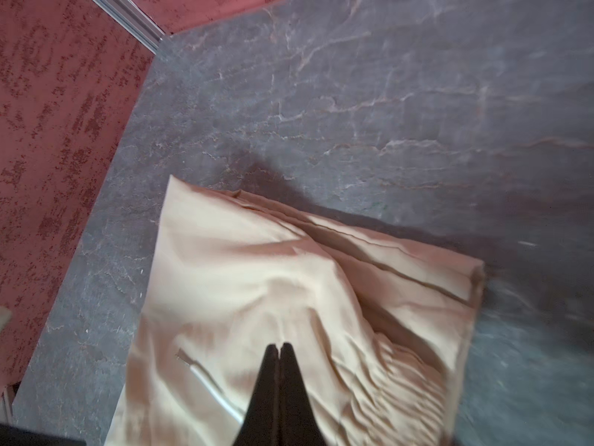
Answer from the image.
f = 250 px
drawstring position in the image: (212, 390)
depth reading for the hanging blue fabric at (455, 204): not in the image
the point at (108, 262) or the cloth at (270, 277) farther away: the point at (108, 262)
